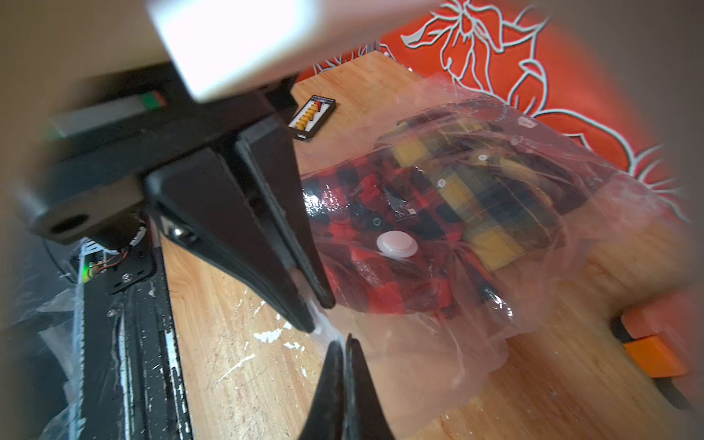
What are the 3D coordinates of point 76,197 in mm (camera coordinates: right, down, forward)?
(-75, -5, 69)

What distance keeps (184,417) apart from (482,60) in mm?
791

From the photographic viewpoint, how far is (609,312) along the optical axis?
32.3cm

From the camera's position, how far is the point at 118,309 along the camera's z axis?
381 mm

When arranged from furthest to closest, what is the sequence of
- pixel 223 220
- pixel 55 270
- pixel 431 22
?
1. pixel 431 22
2. pixel 55 270
3. pixel 223 220

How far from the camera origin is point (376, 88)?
67.4cm

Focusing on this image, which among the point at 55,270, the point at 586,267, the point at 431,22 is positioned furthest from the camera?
the point at 431,22

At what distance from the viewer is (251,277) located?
104mm

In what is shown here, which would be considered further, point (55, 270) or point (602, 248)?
point (55, 270)

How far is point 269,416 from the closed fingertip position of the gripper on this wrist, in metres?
0.277

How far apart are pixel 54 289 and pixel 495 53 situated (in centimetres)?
92.0

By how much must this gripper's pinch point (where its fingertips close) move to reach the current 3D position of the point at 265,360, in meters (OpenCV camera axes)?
(-0.105, 0.128, 0.230)

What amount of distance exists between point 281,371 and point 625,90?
64.5 centimetres

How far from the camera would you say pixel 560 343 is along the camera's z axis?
30.9 centimetres

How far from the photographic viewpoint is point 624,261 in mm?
359

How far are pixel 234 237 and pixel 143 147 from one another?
0.127ft

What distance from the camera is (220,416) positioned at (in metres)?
0.295

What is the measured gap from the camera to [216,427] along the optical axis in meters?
0.290

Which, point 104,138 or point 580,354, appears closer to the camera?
point 104,138

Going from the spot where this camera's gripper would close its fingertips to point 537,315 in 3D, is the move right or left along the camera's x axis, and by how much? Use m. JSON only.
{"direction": "right", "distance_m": 0.256}

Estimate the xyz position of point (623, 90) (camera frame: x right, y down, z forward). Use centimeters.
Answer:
(44.1, -18.4, 38.9)

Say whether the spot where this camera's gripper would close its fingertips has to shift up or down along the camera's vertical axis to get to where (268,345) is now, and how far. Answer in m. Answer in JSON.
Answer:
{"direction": "down", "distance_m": 0.115}

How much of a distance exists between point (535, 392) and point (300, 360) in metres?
0.281

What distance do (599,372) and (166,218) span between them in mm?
449

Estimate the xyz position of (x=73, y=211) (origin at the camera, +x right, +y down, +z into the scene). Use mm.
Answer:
(-80, -1, 73)

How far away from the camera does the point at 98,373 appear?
33.2cm

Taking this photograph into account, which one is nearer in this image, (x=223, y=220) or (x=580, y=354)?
(x=223, y=220)
